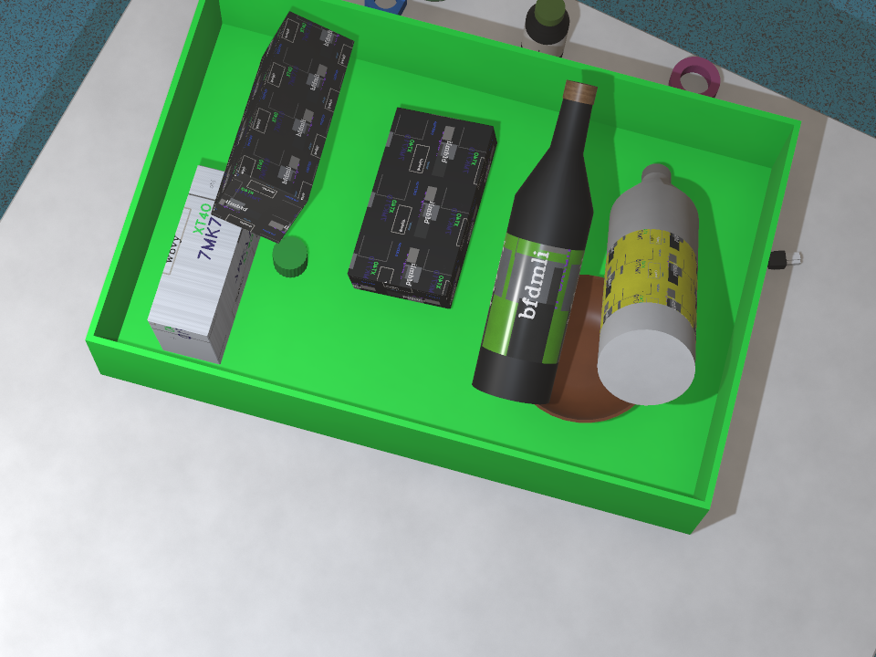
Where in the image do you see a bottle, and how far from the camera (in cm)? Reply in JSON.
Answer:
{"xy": [540, 264], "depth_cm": 193.2}

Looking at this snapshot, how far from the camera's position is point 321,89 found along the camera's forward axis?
2001 mm

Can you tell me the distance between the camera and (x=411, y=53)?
2110 millimetres

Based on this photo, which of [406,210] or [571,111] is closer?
[571,111]

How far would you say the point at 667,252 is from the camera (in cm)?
194.6

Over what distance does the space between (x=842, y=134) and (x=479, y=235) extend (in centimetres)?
39.5

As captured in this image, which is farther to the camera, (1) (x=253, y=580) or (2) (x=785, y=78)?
(2) (x=785, y=78)

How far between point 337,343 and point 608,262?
0.288 m

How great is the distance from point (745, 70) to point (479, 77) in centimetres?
110.0

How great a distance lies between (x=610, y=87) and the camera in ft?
6.757

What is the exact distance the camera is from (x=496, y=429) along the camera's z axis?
2052 mm

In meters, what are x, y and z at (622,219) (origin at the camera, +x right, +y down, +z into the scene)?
(0.178, -0.105, 2.006)

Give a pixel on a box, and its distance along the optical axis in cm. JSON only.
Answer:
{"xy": [422, 207], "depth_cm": 206.4}

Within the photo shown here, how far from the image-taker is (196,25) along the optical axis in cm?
203.8

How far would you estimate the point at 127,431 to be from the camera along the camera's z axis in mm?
2042

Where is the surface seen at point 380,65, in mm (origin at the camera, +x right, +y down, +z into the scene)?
(-59, -273, 2159)

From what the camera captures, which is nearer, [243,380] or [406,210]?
[243,380]

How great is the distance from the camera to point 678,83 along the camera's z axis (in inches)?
84.54

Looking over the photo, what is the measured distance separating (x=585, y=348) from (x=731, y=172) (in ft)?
0.806
